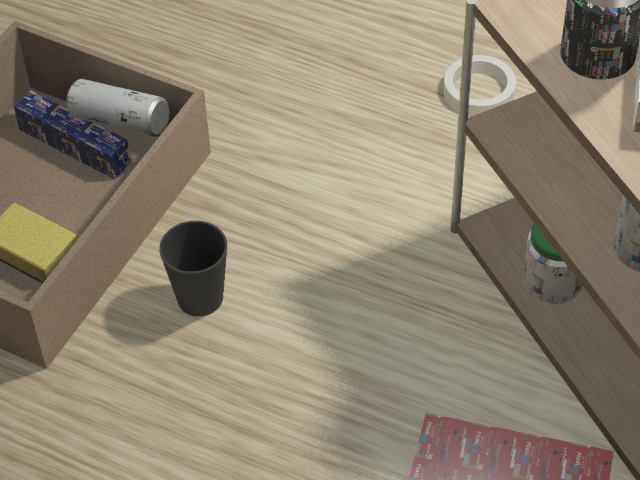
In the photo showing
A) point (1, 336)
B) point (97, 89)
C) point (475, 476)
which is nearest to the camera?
point (475, 476)

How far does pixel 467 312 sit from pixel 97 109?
0.553 m

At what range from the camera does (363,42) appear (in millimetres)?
2239

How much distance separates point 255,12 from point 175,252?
1.697 ft

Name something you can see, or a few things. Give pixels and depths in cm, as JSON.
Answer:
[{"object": "box", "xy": [73, 135], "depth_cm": 206.5}, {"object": "can", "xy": [117, 107], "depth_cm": 201.7}]

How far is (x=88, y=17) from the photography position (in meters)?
2.285

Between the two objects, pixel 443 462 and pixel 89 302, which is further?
pixel 89 302

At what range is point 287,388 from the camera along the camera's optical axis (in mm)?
1864

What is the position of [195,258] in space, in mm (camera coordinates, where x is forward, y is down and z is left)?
(1939, 23, 156)

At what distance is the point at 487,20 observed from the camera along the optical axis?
168.6cm

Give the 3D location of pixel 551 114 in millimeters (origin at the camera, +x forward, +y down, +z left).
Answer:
(1855, -151, -278)

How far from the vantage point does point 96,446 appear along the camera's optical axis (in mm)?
1818

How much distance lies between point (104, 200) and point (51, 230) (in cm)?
10.4

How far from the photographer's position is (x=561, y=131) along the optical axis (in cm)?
183.8

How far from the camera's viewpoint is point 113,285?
6.459ft

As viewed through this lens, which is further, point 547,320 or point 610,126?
point 547,320

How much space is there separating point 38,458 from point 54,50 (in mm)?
589

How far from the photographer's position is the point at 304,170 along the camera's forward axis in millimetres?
2085
